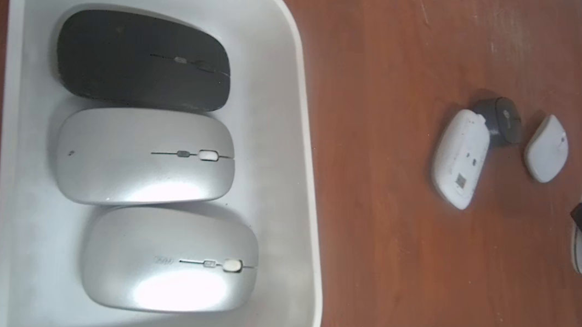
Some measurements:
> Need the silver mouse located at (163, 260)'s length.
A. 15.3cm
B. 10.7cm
B. 10.7cm
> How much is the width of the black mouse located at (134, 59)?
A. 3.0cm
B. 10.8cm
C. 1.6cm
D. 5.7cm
D. 5.7cm
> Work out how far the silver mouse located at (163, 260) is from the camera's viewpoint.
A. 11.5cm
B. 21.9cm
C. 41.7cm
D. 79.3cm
B. 21.9cm
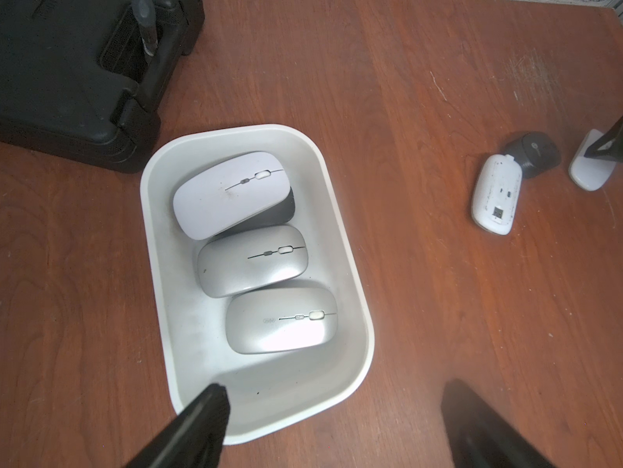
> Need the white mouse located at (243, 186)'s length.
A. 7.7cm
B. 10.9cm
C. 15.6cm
B. 10.9cm
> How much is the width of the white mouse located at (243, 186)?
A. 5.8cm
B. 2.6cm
A. 5.8cm
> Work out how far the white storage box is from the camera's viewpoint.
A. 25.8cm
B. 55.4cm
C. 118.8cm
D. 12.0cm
A. 25.8cm
